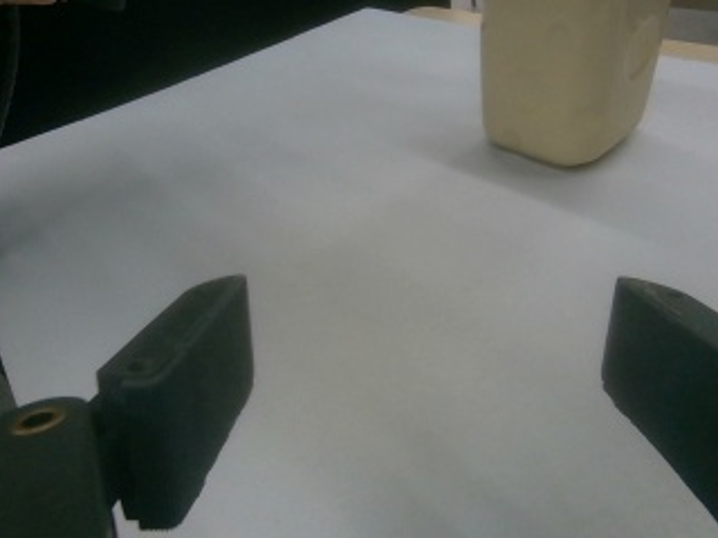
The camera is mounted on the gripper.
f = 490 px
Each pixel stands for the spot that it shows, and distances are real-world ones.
The straight-line distance between point 39,294 and point 218,485 is 178 millimeters.
Along the camera's viewing axis, point 629,317 is 88 millimeters out.
From the camera's viewpoint, the closer of point 39,294 and point 198,456 is point 198,456.
Between point 218,485 and point 135,397, the one that comes first in depth is point 135,397.
From where the picture was taken, point 180,375 is about 69 millimeters away.
The estimated depth of point 701,391 from the camera is 72 millimeters.
